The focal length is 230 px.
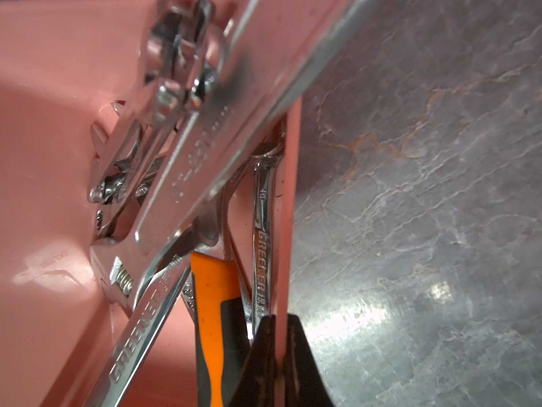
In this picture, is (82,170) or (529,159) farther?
(82,170)

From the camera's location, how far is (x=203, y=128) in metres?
0.072

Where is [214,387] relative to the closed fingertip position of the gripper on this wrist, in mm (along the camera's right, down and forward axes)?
(-29, 27, 8)

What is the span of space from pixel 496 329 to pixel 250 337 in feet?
0.513

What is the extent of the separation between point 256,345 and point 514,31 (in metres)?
0.194

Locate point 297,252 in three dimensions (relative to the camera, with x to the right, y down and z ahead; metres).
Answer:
(0.018, 0.031, 0.156)

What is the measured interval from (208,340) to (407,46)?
0.180m

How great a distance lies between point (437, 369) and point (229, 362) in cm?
14.5

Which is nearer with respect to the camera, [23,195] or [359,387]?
[23,195]

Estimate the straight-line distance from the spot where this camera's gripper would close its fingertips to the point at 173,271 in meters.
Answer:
0.063

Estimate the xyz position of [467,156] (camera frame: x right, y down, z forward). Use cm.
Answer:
(11.6, -2.6, 13.1)

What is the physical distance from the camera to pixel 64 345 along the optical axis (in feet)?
0.511

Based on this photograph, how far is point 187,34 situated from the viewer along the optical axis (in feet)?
0.198

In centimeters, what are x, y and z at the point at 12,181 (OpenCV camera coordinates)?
(-13.8, -1.1, 12.6)

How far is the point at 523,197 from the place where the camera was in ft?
0.423

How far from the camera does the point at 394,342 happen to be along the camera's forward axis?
0.506 feet

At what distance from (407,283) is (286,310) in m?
0.111

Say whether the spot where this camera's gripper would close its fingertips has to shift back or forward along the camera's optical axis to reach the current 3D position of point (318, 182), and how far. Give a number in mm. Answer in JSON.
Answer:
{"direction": "forward", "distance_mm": 52}

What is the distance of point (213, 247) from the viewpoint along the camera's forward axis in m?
0.114

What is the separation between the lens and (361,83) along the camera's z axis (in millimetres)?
135

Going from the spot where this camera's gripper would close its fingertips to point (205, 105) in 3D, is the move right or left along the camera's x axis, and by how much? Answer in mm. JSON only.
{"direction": "left", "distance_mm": 23}

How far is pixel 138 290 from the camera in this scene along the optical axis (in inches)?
5.11

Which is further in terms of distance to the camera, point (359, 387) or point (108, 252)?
point (359, 387)

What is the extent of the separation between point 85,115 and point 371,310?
223 millimetres

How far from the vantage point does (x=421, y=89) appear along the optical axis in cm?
13.0
